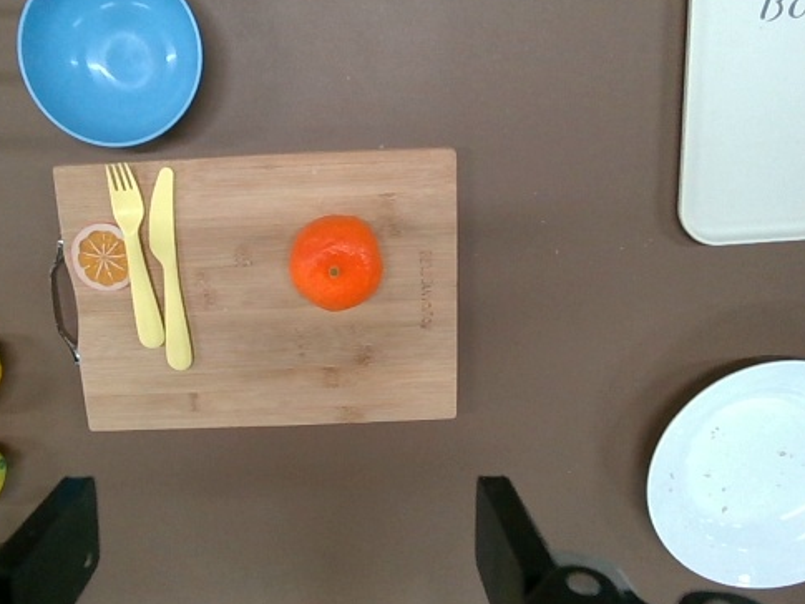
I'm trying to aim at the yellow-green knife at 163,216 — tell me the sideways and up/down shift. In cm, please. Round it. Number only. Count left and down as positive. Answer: [13, -6]
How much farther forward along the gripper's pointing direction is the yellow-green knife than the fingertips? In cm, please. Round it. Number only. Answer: 37
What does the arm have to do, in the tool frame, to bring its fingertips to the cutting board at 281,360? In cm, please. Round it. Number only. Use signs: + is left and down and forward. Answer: [3, 7, 39]
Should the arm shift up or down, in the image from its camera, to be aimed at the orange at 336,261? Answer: up
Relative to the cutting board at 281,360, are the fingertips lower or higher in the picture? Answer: lower
